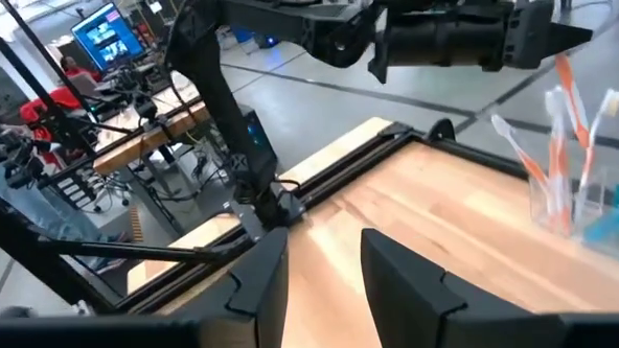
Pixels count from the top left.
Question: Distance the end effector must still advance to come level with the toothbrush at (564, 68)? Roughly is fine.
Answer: Around 12 inches forward.

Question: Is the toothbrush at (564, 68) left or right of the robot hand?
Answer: Right, that's it.

